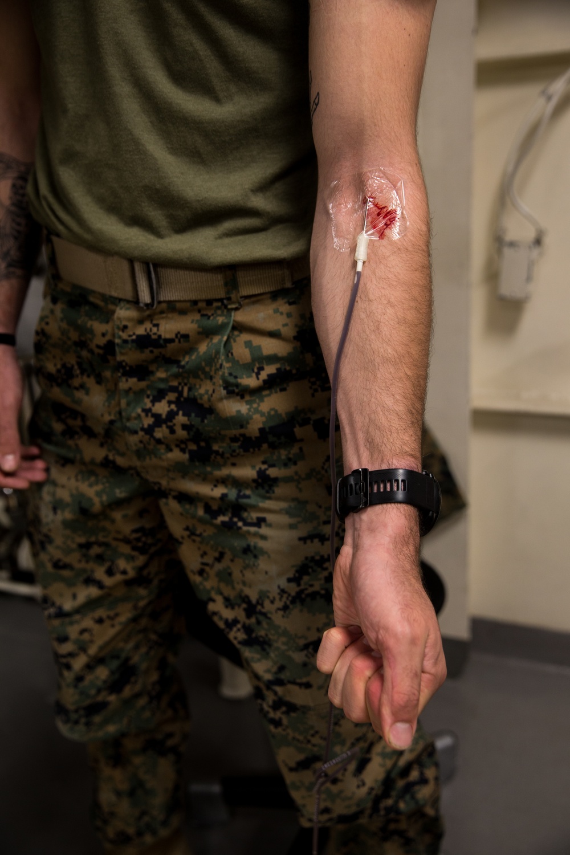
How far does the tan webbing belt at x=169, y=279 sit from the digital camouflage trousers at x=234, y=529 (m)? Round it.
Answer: approximately 0.28 m
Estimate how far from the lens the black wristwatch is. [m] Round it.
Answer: approximately 0.83 m
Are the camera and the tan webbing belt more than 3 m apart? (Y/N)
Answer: N
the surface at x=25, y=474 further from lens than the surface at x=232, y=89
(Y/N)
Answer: Y
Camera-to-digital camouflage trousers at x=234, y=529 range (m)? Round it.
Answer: approximately 1.07 m
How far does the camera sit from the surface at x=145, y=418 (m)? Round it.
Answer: approximately 1.07 m
